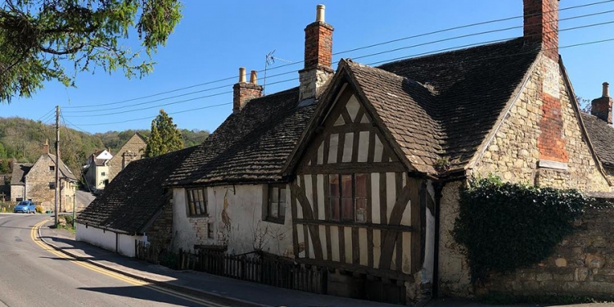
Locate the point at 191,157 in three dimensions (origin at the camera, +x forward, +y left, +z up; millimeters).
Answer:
(21719, 5442, -192)

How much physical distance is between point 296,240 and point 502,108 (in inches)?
252

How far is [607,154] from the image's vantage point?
60.8 feet

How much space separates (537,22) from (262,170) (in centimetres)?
923

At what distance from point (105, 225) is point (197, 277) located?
34.9 ft

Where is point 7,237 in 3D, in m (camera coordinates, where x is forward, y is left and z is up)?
(29.20, 18.90, -5.27)

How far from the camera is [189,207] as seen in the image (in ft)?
62.8

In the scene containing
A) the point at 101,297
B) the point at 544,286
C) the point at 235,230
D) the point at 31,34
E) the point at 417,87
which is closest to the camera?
the point at 31,34

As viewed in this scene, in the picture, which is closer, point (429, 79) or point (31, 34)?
point (31, 34)

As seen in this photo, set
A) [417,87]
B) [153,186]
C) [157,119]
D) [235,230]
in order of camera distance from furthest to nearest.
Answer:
1. [157,119]
2. [153,186]
3. [235,230]
4. [417,87]

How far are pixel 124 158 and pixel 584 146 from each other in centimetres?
3278

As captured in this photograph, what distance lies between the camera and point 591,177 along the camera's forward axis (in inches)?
564

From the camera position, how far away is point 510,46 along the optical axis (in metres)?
13.7

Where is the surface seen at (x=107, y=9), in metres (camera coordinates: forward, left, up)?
(7.66, 3.30, 2.39)

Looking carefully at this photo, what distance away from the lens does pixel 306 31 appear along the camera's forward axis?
18.2 metres

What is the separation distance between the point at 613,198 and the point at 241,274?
10.5m

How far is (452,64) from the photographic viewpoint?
593 inches

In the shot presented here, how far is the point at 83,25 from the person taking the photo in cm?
785

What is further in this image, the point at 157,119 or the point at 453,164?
the point at 157,119

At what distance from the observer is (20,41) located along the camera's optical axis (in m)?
7.77

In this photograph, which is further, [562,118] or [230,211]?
[230,211]

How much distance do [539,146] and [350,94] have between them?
205 inches

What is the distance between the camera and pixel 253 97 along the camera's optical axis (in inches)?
979
